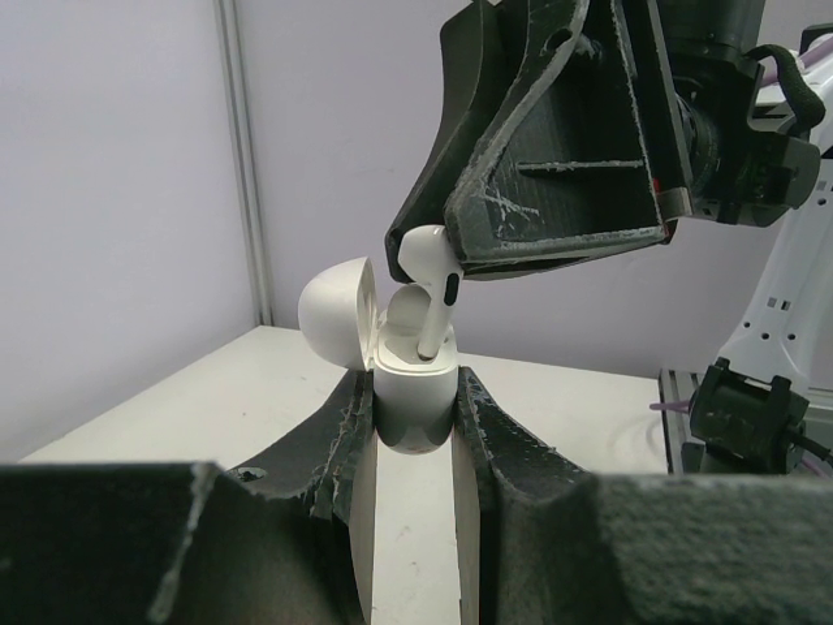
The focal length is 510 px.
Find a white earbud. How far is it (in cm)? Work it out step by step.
Position in the image: (430, 263)
Edges: (422, 227), (445, 337)
Size in the image = √((445 - 422)² + (337 - 227)²) = 112 px
Actual size ≈ 2.7 cm
Distance = focal length × actual size / size in the image = 510 × 2.7 / 112 = 12.3 cm
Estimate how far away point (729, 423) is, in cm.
43.5
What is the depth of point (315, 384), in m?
0.753
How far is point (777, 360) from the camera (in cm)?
42.0
